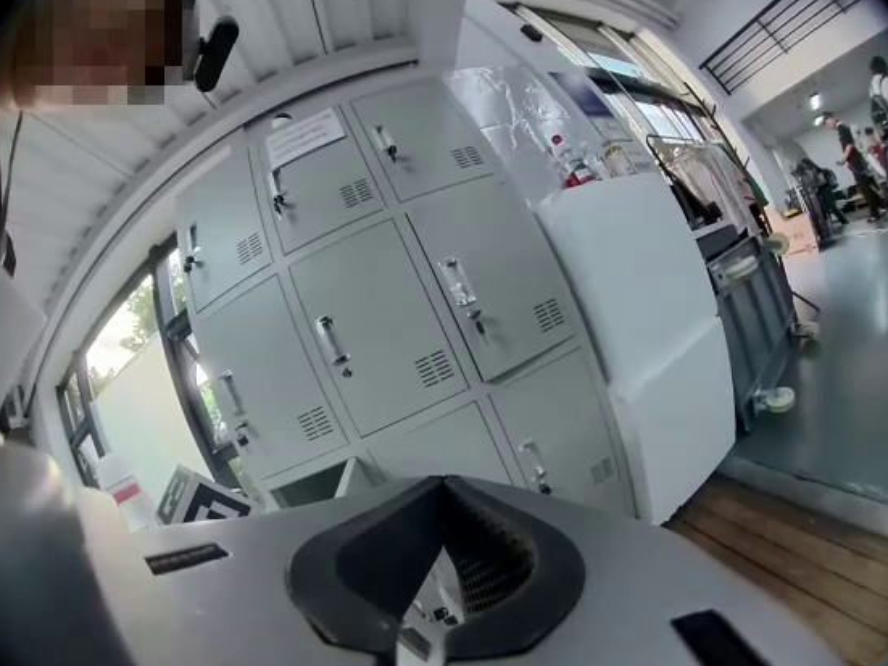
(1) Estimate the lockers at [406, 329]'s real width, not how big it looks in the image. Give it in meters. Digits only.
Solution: 0.221
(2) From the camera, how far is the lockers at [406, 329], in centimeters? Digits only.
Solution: 50.7
